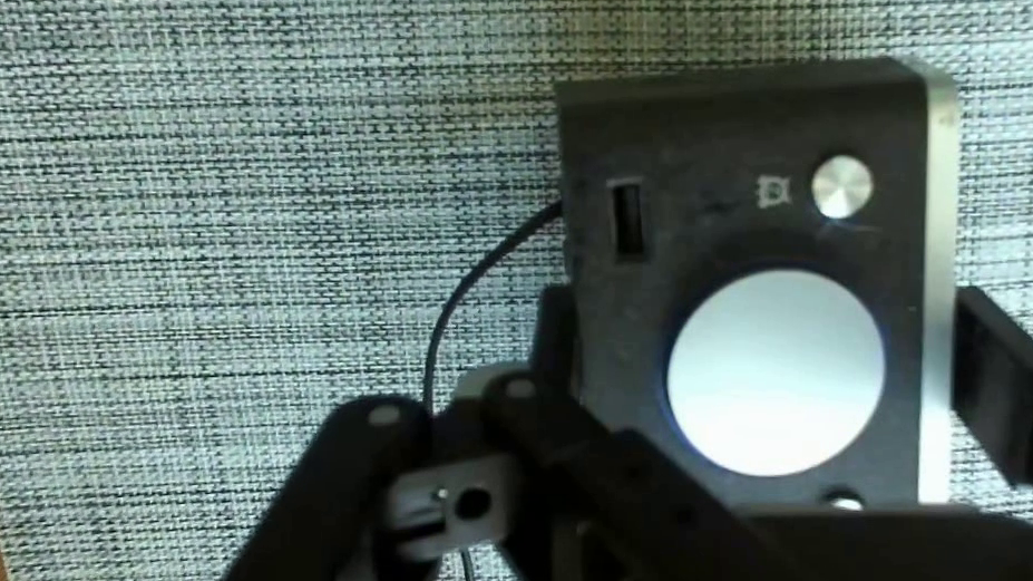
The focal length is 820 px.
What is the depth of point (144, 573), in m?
0.238
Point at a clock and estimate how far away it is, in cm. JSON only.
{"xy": [752, 134], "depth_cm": 14.4}
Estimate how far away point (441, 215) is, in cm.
21.0
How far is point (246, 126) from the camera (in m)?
0.204
